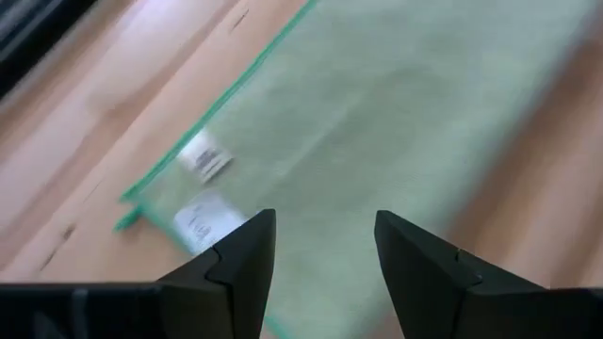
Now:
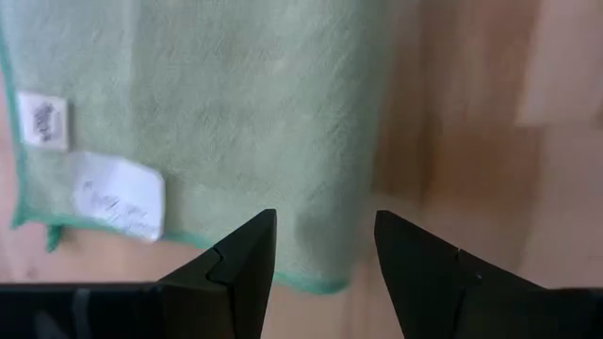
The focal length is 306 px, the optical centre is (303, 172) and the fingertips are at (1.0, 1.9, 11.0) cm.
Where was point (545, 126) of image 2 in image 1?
out of view
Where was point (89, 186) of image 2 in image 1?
[197, 210]
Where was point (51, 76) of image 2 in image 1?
[236, 138]
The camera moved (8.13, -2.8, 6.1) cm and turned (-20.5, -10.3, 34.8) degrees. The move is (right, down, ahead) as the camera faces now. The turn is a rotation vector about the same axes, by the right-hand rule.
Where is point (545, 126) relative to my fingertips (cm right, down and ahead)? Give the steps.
Same point in image 1: out of view, so can't triangulate
Depth ≈ 10.8 cm
Right of the camera ≈ 8.7 cm
Down from the camera ≈ -1.6 cm
Offset = (right, down, depth) - fingertips = (8.7, -1.6, 10.8) - (1.0, 1.9, 11.0) = (7.7, -3.5, -0.2) cm
Between the fingers? no
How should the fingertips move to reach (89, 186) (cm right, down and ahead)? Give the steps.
Same point in image 1: (197, 210)
Lens distortion: small
With the camera's turn undone = (197, 210) rotated by (20.5, 10.3, -34.8) degrees = (260, 142)
Shift in x = 260 - 89 = 171 px
Pixels from centre = 260 - 303 = -43 px
Depth = (focal length * move right - pixels from centre * move ahead) / shift = (306 * 8.13 - (-43) * 6.1) / 171 = (2487.78 - (-262.3)) / 171 = 2750.08 / 171 = 16.1 cm
Right of the camera ≈ -11.4 cm
Down from the camera ≈ 0.8 cm
Offset = (right, down, depth) - fingertips = (-11.4, 0.8, 16.1) - (1.0, 1.9, 11.0) = (-12.4, -1.1, 5.1) cm
Between the fingers? no
